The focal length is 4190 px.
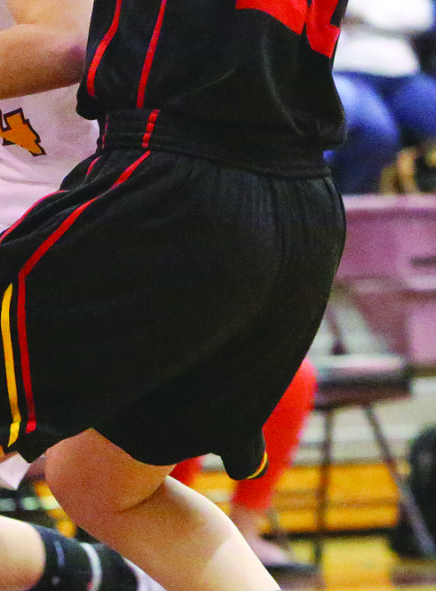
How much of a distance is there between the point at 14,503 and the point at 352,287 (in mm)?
3360

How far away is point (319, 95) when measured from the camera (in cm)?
560

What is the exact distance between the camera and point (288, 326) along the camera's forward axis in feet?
18.3

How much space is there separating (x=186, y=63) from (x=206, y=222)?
0.21 m

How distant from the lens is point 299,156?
5.56m

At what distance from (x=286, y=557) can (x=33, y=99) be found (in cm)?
764

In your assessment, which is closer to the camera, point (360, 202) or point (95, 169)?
point (95, 169)

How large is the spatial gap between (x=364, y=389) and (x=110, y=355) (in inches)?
372

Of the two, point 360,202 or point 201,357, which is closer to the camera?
point 201,357

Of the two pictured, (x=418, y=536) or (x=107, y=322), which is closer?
(x=107, y=322)

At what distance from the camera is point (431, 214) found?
16712mm

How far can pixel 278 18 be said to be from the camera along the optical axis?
5.37 meters

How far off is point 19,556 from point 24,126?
47.6 inches

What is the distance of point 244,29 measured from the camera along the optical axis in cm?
532

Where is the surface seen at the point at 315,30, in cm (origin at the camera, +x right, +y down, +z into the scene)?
(13, -35, 552)

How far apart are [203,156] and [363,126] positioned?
11313 millimetres

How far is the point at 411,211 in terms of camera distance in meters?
16.6

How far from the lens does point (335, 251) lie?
18.6 ft

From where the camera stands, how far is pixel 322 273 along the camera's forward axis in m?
5.62

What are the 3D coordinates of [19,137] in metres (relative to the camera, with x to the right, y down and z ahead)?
(-0.30, -0.24, 6.37)

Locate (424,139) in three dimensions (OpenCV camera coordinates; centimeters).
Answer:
(85, -64, 1727)
